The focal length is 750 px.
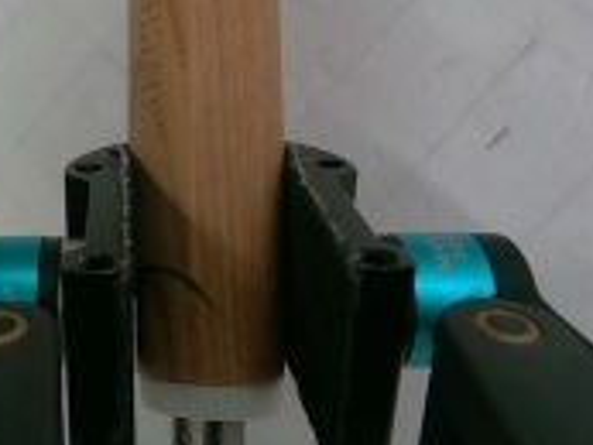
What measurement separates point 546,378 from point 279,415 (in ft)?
0.216

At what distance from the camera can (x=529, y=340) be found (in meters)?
0.073

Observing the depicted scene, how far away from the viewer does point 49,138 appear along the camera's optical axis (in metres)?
0.137

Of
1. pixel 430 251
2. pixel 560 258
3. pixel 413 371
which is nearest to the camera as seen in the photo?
pixel 430 251

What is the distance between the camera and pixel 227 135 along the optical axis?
90mm

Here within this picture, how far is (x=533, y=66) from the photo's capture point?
0.128 m

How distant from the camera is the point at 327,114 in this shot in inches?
5.17

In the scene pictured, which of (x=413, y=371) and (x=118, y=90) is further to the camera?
(x=118, y=90)

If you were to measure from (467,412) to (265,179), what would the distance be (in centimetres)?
3.7

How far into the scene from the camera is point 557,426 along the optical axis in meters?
0.063

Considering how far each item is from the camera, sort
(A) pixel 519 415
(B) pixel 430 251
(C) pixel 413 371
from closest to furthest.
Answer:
1. (A) pixel 519 415
2. (B) pixel 430 251
3. (C) pixel 413 371

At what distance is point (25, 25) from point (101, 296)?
9.2cm

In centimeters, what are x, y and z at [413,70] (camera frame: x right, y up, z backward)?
(1.9, 2.6, -13.1)

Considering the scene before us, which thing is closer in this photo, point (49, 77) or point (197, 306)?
point (197, 306)

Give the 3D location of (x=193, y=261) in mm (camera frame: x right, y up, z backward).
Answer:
(-12, -5, -89)

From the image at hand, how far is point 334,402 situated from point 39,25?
0.100m

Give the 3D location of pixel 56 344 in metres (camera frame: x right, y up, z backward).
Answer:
(-0.021, -0.011, -0.064)

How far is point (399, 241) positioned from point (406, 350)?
1.4 centimetres

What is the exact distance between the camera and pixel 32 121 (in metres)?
0.138

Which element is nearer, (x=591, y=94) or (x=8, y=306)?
(x=8, y=306)

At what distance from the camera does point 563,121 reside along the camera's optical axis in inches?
5.00

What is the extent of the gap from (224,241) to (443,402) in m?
0.031

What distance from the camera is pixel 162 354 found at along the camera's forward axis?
3.48 inches
